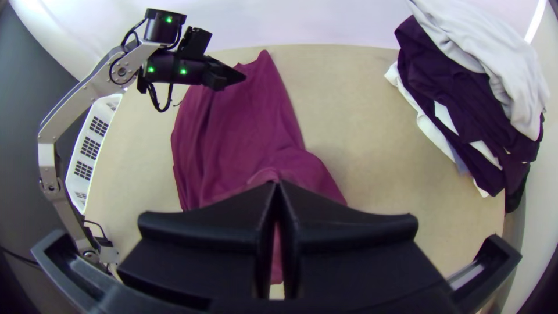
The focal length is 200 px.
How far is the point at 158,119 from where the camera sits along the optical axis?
49.0 centimetres

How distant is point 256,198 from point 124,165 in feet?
1.977

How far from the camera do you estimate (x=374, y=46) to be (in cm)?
41.3

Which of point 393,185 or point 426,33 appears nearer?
point 426,33

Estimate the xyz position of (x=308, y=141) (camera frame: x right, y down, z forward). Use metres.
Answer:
(0.052, 0.014, 0.357)

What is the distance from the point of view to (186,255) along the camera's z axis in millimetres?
35

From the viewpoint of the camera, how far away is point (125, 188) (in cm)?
42.4

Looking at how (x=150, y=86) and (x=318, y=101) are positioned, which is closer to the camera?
(x=150, y=86)

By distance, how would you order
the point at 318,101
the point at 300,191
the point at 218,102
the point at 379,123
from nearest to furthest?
the point at 300,191 → the point at 379,123 → the point at 318,101 → the point at 218,102

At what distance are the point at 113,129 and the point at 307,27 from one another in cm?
76.1

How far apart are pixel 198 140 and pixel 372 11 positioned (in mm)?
530

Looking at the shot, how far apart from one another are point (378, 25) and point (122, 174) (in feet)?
2.761

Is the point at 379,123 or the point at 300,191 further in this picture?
the point at 379,123

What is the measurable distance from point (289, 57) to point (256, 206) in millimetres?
445

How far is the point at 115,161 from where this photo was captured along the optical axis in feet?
1.579

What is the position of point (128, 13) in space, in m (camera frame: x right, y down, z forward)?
(-0.575, -0.455, 0.487)

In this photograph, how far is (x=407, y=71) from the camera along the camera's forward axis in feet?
0.931

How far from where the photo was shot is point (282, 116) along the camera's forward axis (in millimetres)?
386

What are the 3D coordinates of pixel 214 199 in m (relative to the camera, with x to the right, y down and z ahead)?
(-0.116, 0.116, 0.327)

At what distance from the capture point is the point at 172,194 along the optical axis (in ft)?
1.242

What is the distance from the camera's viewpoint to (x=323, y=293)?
0.089 ft

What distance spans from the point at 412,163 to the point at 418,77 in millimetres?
147

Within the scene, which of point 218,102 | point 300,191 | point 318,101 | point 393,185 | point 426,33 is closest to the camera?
point 300,191
